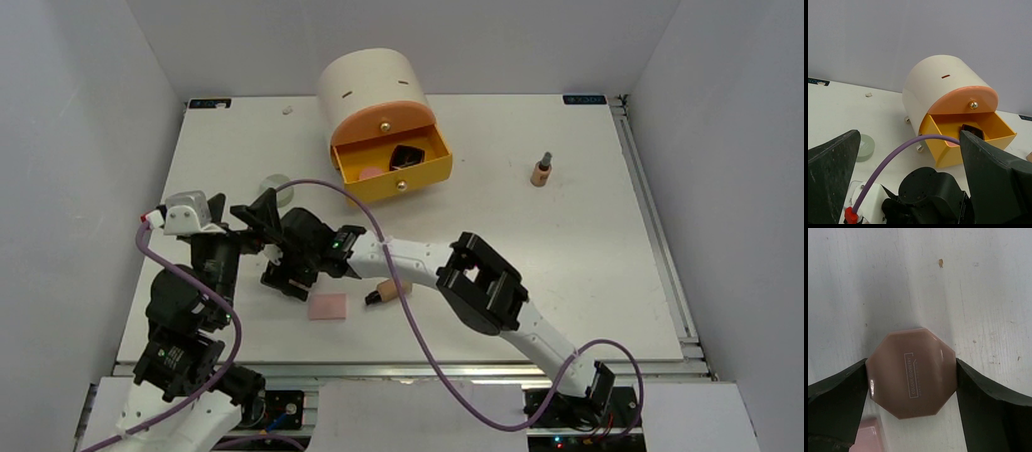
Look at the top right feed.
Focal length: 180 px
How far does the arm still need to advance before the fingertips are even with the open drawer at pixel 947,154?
About 10.0 cm.
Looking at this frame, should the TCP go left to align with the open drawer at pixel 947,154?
no
